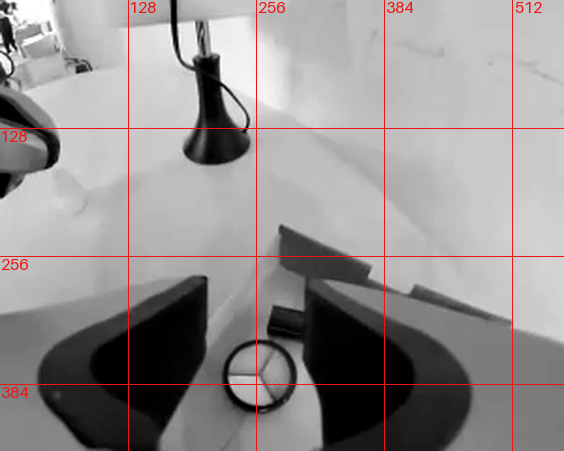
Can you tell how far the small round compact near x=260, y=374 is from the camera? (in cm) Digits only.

20.4

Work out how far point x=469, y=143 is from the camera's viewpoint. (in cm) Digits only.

27.4

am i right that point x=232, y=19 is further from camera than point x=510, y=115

Yes

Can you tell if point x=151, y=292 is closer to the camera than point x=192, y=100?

Yes

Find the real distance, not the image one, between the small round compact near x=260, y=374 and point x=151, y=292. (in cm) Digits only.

13.6

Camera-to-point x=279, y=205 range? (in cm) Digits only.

33.0

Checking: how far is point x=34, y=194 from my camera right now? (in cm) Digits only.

32.0

